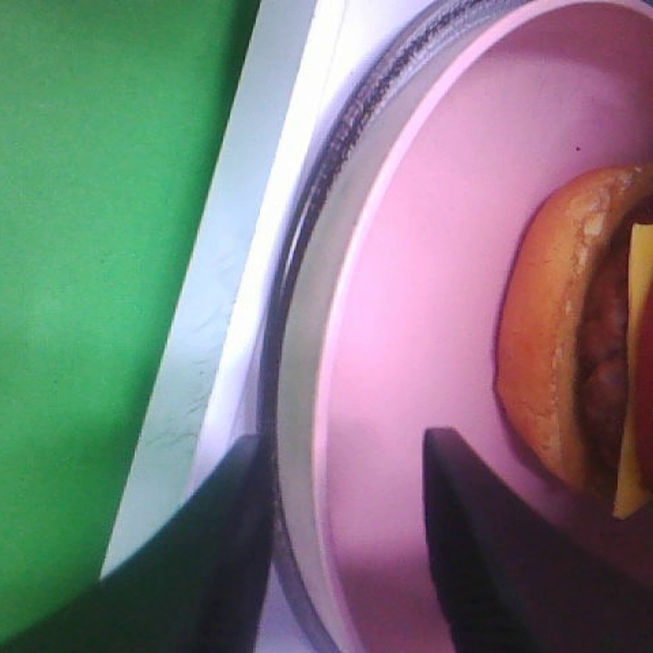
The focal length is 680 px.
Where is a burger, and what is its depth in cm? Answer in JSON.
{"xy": [635, 357], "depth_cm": 17.2}
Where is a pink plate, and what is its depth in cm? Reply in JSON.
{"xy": [539, 95], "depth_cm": 19.2}
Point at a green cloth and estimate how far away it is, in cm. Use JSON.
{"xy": [64, 121], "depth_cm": 16.7}
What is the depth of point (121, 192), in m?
0.180
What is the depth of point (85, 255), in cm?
17.6
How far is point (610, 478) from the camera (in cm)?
19.8
